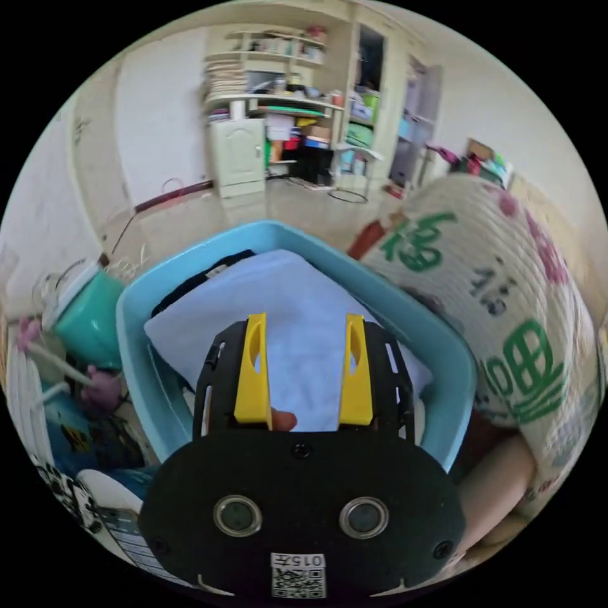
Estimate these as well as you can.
**Question:** How far away does the spot at (351, 302) sit from the point where this was shot (cm)? Tell me briefly.
**Answer:** Around 49cm.

**Question:** need distance the spot at (329, 150) to the spot at (351, 302)
I need it in cm. Tell me briefly.
**Answer:** Around 312cm, point to point.

**Question:** how far away is the spot at (329, 150) from the camera in this shot
I need it in cm. Tell me briefly.
**Answer:** Approximately 220cm.

